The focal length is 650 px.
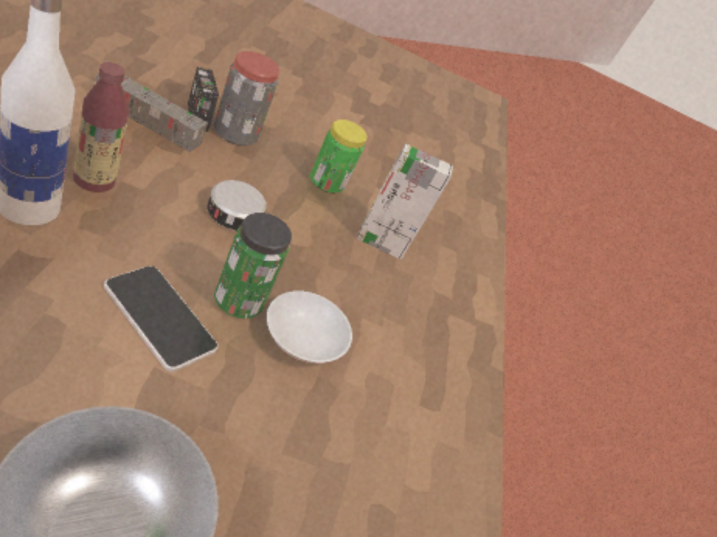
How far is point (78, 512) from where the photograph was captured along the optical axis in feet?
2.01

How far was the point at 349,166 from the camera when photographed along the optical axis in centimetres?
109.7

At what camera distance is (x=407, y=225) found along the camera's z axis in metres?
1.03

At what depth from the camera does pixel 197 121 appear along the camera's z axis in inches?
41.43

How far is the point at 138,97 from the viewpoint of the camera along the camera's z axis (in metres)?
1.04

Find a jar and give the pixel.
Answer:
(245, 98)

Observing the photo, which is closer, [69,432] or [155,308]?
[69,432]

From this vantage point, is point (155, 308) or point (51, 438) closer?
point (51, 438)

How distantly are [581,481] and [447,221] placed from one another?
1139mm

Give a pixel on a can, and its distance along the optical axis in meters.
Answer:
[235, 204], 0.960 meters

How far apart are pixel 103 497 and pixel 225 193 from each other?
1.569ft

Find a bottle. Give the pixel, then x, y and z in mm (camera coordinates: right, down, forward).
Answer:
(101, 131), at (-338, -181, 846)

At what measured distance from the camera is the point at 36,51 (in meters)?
0.69

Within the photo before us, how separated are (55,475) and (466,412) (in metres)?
0.52

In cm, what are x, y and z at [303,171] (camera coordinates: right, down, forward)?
(-9.8, -17.3, 114.9)

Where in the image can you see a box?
[404, 200]

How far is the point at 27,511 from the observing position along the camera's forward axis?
1.913 feet

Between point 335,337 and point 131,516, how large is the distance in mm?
348

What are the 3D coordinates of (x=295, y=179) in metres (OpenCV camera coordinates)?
(-0.109, -0.156, 1.123)

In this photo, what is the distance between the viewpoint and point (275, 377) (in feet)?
2.67
